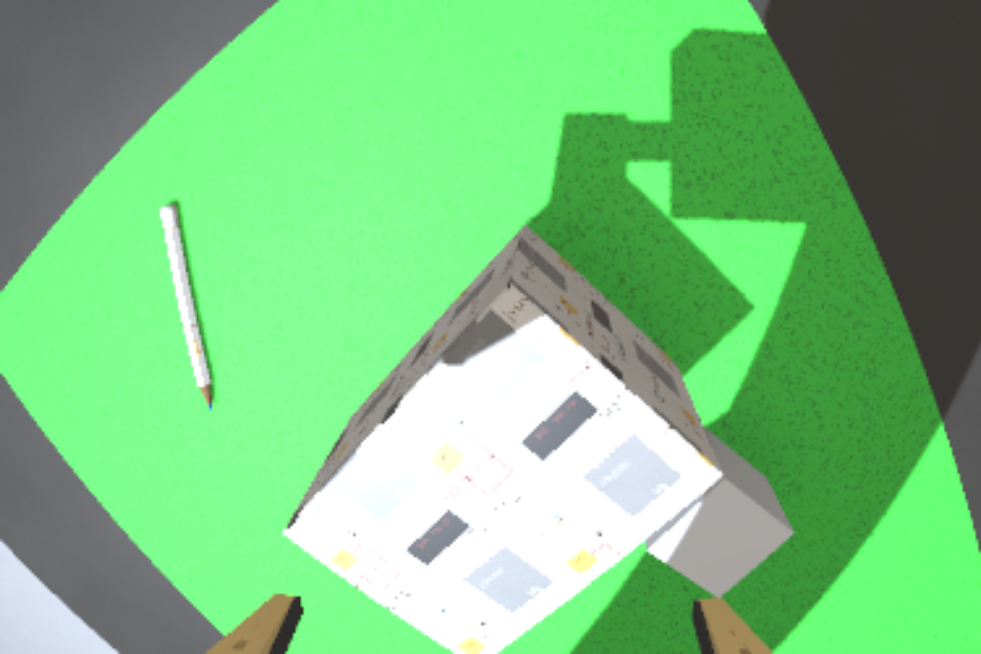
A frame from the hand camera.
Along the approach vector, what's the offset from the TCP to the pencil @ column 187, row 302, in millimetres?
157
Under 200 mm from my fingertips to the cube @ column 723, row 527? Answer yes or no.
yes
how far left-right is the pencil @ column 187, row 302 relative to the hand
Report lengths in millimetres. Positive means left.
+143
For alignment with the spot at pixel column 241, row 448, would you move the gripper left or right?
left
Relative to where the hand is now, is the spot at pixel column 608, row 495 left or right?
right
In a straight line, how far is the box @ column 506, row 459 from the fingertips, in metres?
0.073
